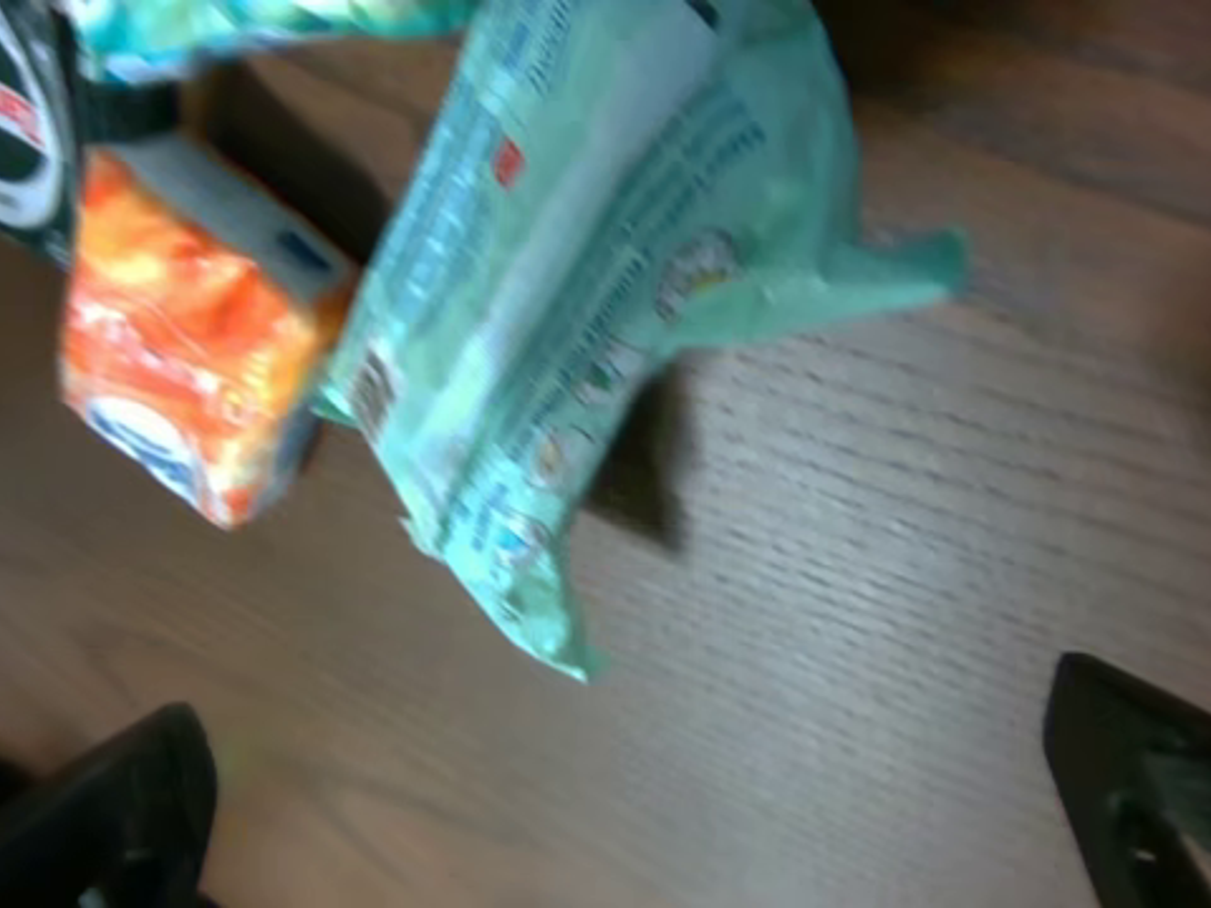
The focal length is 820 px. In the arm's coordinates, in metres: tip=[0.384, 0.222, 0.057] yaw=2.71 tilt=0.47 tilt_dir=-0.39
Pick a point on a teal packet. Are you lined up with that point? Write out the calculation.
Teal packet: pixel (624, 228)
Where the gripper would land: (773, 497)
Error right in the image: about -0.010 m
Error up in the image: about 0.055 m
Image right, in the arm's axes = (cos(yaw), sin(yaw)) = (cos(2.71), sin(2.71)) = (-0.908, 0.418)
Image up, in the arm's axes = (-sin(yaw), cos(yaw)) = (-0.418, -0.908)
Move = error right * image right + error up * image up = -0.010 * (-0.908, 0.418) + 0.055 * (-0.418, -0.908) = (-0.014, -0.054) m
New position = tip + move = (0.384, 0.222) + (-0.014, -0.054) = (0.370, 0.168) m
Length of the move = sqrt((-0.014)^2 + (-0.054)^2) = 0.056 m
Lined up (within 0.02 m)? 0.056 >= 0.02, so no
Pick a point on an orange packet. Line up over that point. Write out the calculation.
Orange packet: pixel (210, 293)
Where the gripper would land: (773, 497)
Error right in the image: about -0.102 m
Error up in the image: about 0.032 m
Image right, in the arm's axes = (cos(yaw), sin(yaw)) = (cos(2.71), sin(2.71)) = (-0.908, 0.418)
Image up, in the arm's axes = (-sin(yaw), cos(yaw)) = (-0.418, -0.908)
Move = error right * image right + error up * image up = -0.102 * (-0.908, 0.418) + 0.032 * (-0.418, -0.908) = (0.079, -0.072) m
New position = tip + move = (0.384, 0.222) + (0.079, -0.072) = (0.463, 0.150) m
Length of the move = sqrt(0.079^2 + (-0.072)^2) = 0.107 m
Lined up already (within 0.02 m)? 0.107 >= 0.02, so no
